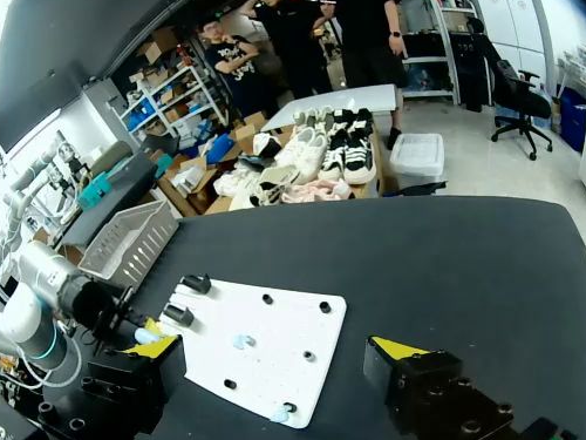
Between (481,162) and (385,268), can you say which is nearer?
(385,268)

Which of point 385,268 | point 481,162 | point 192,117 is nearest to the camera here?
point 385,268

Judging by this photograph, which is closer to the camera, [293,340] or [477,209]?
[293,340]

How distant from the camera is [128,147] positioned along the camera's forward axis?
3049 mm

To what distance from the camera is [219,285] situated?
14.38 inches

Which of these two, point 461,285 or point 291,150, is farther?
point 291,150

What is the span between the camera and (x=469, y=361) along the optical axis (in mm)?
171

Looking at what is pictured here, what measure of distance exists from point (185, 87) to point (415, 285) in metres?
4.02

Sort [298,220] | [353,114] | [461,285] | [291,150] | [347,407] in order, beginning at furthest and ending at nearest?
[353,114], [291,150], [298,220], [461,285], [347,407]

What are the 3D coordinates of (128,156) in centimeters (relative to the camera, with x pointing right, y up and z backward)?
(-240.4, 102.1, -300.9)

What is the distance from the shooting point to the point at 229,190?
3.584ft

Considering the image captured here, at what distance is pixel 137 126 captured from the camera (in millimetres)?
3817

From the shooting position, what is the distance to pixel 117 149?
292.2 cm

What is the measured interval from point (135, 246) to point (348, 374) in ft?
1.60

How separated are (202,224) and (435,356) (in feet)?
1.80

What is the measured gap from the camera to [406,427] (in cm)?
5.0

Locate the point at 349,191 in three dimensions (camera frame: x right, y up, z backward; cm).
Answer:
(17.4, 8.8, -74.3)

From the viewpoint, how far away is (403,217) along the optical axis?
0.35 m

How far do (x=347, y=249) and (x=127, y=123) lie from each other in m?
5.38

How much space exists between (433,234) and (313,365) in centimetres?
23.2

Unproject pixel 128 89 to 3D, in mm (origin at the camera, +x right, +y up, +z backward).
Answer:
(-3162, 2732, -3627)

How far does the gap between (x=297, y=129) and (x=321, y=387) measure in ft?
3.92

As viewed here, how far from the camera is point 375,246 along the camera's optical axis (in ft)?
1.07
